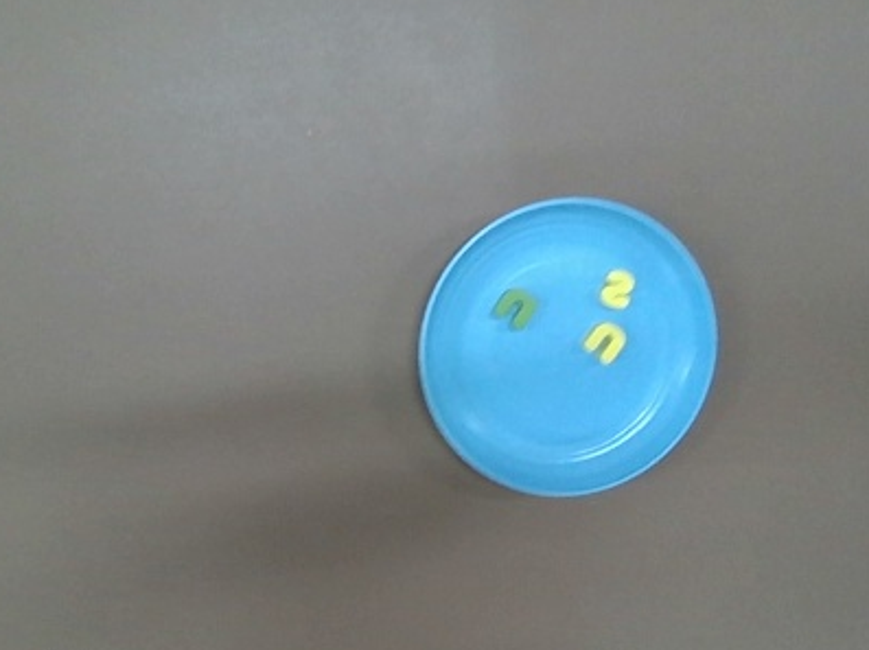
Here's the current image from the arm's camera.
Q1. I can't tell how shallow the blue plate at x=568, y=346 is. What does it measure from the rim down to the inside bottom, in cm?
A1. About 1.8 cm.

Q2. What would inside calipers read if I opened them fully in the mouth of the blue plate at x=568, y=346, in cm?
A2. About 18.7 cm.

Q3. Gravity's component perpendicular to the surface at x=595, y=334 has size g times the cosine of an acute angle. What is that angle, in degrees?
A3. About 4 degrees.

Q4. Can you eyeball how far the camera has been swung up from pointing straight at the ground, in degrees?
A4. About 10 degrees.

